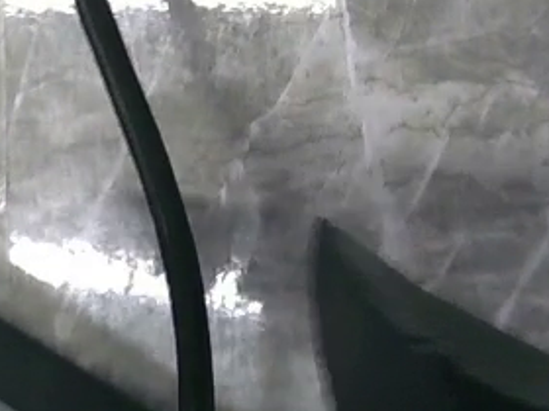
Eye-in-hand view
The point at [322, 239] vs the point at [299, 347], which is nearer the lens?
point at [322, 239]
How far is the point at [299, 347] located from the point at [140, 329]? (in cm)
3.7
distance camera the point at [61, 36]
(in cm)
16.5
